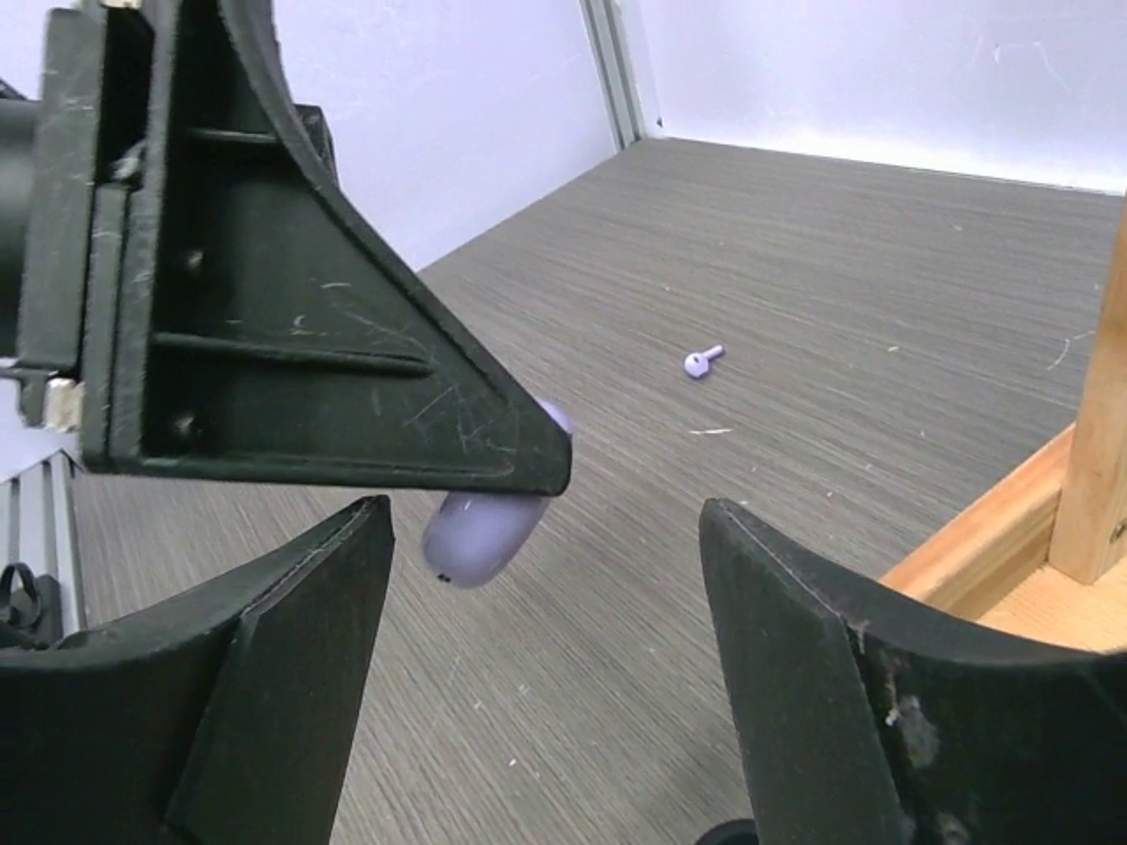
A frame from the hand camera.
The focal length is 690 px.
Looking at the pale earbud located at <479, 529>, how wide is it? [centimeters]
1.9 centimeters
